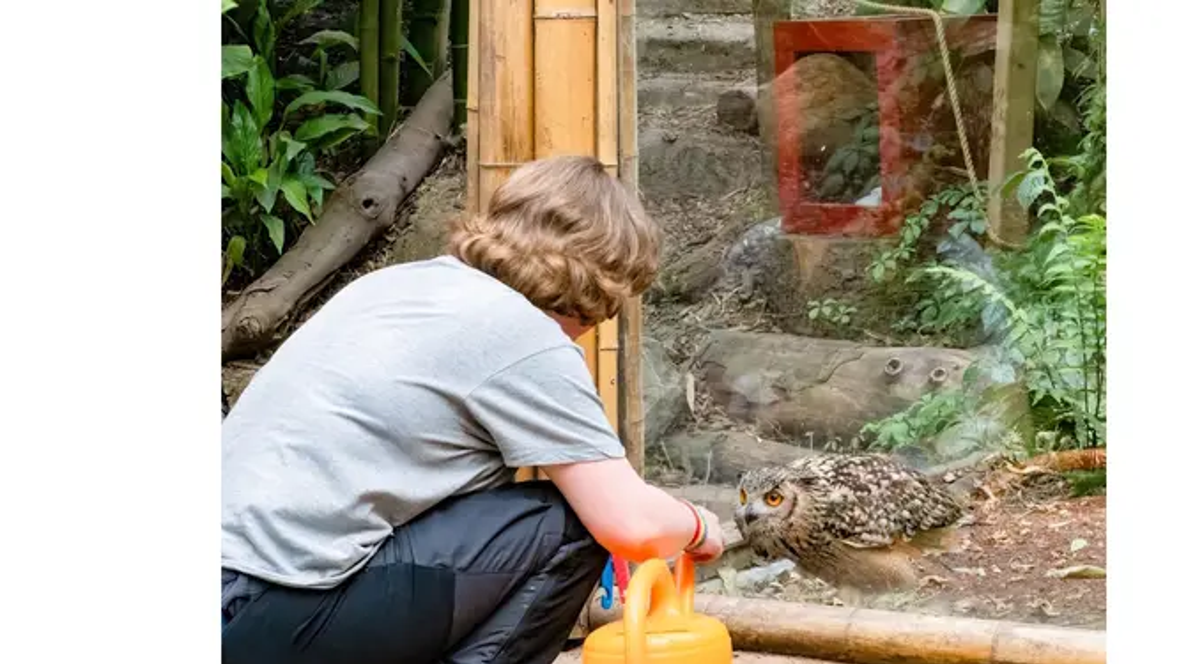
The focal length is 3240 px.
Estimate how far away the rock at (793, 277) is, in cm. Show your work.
Opposite edges: (724, 268), (882, 305)
True size ≈ 33.4 cm
Size in the image = √((882 − 724)² + (305 − 268)²) = 162 px
Depth = focal length × true size / size in the image = 3240 × 33.4 / 162 = 668.0 cm
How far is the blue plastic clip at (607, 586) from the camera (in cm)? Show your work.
Opposite edges: (609, 557), (608, 609)
True size ≈ 9.4 cm
Size in the image = √((609 − 608)² + (609 − 557)²) = 52 px
Depth = focal length × true size / size in the image = 3240 × 9.4 / 52 = 585.7 cm
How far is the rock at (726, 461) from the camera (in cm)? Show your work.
Opposite edges: (659, 451), (811, 451)
True size ≈ 32.2 cm
Size in the image = 811 − 659 = 152 px
Depth = focal length × true size / size in the image = 3240 × 32.2 / 152 = 686.4 cm
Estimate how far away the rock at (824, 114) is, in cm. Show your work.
Opposite edges: (834, 53), (770, 139)
True size ≈ 21.7 cm
Size in the image = √((834 − 770)² + (139 − 53)²) = 107 px
Depth = focal length × true size / size in the image = 3240 × 21.7 / 107 = 657.1 cm
